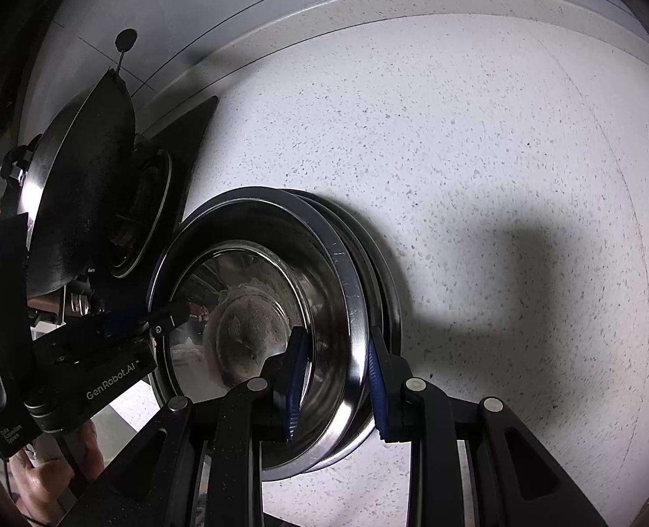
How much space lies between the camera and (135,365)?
0.142 meters

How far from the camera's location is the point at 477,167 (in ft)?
0.520

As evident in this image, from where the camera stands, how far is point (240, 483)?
40 millimetres

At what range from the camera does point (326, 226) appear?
13.2 centimetres

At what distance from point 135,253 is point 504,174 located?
1.339 ft

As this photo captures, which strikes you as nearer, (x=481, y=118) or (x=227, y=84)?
(x=481, y=118)

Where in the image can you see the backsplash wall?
(373,4)

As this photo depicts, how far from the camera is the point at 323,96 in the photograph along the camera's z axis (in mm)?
235

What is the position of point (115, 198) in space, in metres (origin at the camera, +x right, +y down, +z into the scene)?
(-0.257, -0.081, 0.242)

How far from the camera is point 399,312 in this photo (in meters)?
0.151

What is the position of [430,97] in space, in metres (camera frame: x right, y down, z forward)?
(0.093, -0.148, 0.186)

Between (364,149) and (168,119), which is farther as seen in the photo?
(168,119)

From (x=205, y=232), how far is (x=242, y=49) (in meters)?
0.319

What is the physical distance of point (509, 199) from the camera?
14.5 cm

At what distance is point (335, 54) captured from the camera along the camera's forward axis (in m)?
0.252

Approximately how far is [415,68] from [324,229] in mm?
211

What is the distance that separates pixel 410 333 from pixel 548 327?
0.093 meters

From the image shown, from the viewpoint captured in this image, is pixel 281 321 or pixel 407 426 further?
pixel 281 321
